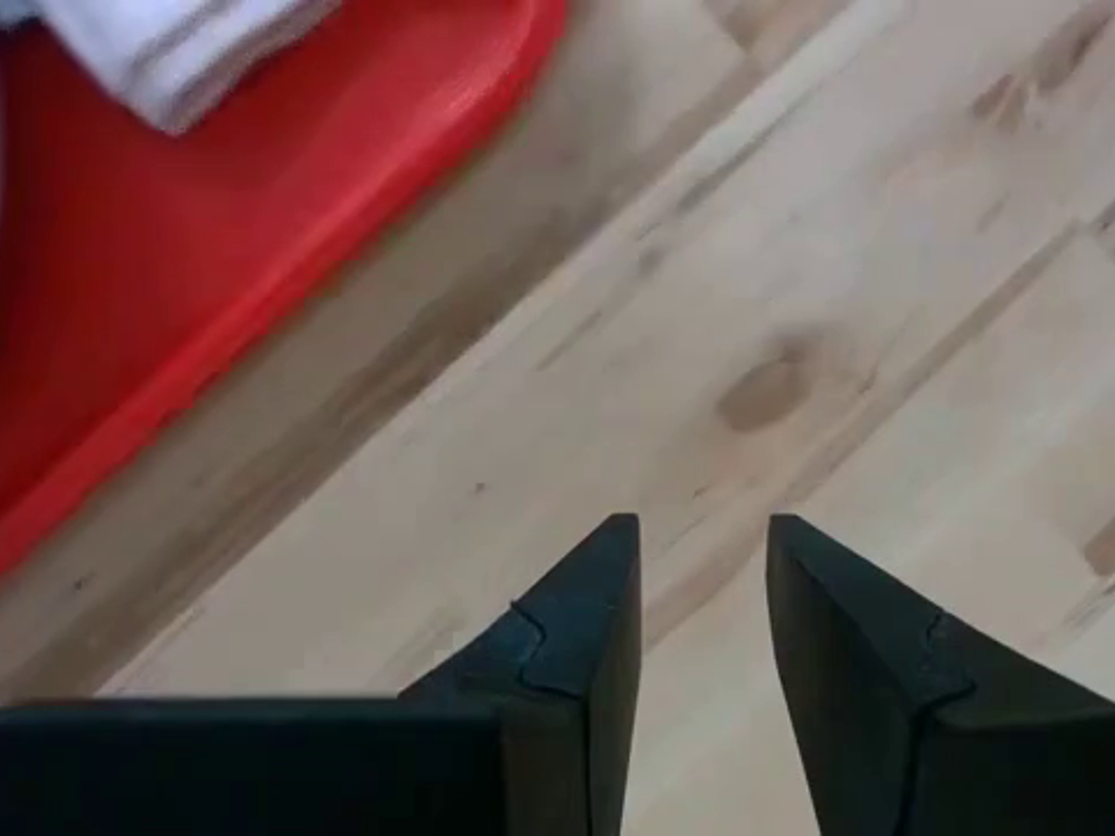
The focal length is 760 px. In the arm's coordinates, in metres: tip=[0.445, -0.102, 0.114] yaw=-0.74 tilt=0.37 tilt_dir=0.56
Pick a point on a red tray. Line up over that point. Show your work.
Red tray: at (170, 235)
Where the gripper would land: (642, 493)
Error right in the image ≈ -0.131 m
Error up in the image ≈ 0.072 m
Image right, in the arm's axes = (cos(yaw), sin(yaw)) = (cos(-0.74), sin(-0.74)) = (0.738, -0.674)
Image up, in the arm's axes = (-sin(yaw), cos(yaw)) = (0.674, 0.738)
Move = error right * image right + error up * image up = -0.131 * (0.738, -0.674) + 0.072 * (0.674, 0.738) = (-0.048, 0.141) m
Goal = tip + move = (0.445, -0.102) + (-0.048, 0.141) = (0.397, 0.039) m
Length of the move = sqrt((-0.048)^2 + 0.141^2) = 0.149 m
Lined up before the move (within 0.02 m)? 0.149 >= 0.02, so no
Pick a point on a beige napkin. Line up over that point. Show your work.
Beige napkin: at (166, 49)
Where the gripper would land: (642, 493)
Error right in the image ≈ -0.123 m
Error up in the image ≈ 0.115 m
Image right, in the arm's axes = (cos(yaw), sin(yaw)) = (cos(-0.74), sin(-0.74)) = (0.738, -0.674)
Image up, in the arm's axes = (-sin(yaw), cos(yaw)) = (0.674, 0.738)
Move = error right * image right + error up * image up = -0.123 * (0.738, -0.674) + 0.115 * (0.674, 0.738) = (-0.013, 0.168) m
Goal = tip + move = (0.445, -0.102) + (-0.013, 0.168) = (0.432, 0.066) m
Length of the move = sqrt((-0.013)^2 + 0.168^2) = 0.169 m
Lined up before the move (within 0.02 m)? 0.169 >= 0.02, so no
